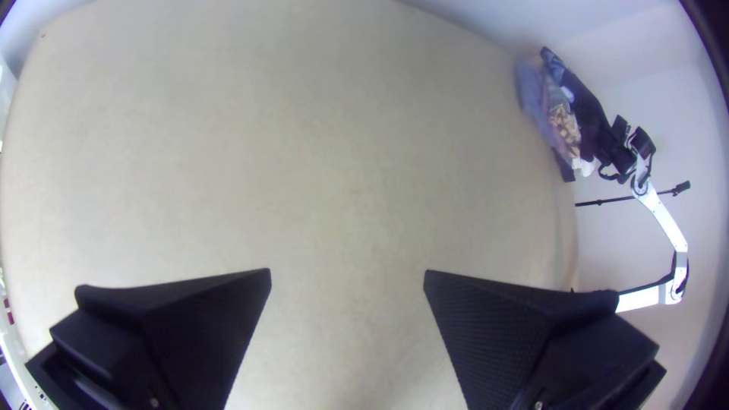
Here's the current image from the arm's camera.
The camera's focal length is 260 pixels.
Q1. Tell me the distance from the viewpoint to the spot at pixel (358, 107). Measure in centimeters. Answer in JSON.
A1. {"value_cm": 26.7}

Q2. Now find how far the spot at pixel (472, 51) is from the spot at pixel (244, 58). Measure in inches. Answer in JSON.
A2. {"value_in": 16.8}

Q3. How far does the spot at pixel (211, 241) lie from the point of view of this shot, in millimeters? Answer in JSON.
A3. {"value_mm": 193}

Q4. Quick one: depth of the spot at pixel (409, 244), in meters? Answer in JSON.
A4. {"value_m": 0.276}

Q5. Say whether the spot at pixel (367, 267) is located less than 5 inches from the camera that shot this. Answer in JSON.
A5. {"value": false}

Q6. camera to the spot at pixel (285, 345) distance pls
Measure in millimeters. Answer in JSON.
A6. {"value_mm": 209}

